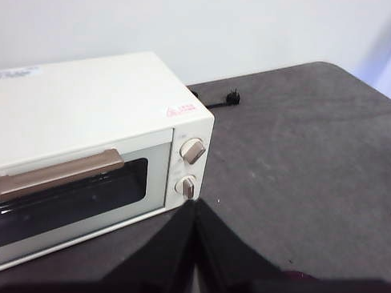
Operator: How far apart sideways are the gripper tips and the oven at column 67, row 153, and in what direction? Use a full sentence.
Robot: The left-right offset of the oven at column 67, row 153 with respect to the end effector is 14.4 centimetres left.
